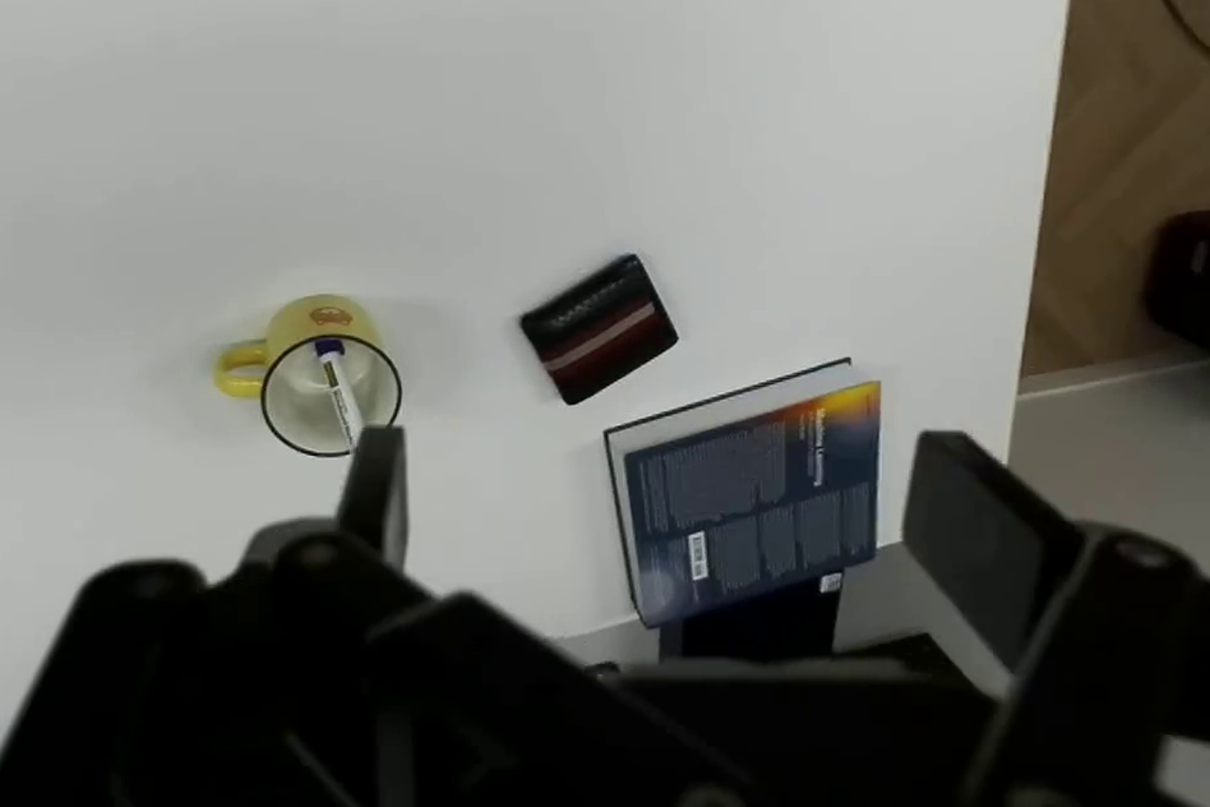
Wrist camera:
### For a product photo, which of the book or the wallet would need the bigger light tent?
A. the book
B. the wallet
A

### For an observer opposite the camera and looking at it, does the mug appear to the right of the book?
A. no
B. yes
B

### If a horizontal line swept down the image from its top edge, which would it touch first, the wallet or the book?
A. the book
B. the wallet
B

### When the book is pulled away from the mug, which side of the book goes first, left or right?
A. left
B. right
B

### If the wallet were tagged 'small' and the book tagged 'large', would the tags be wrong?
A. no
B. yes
A

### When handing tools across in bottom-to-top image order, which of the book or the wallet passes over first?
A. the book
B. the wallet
A

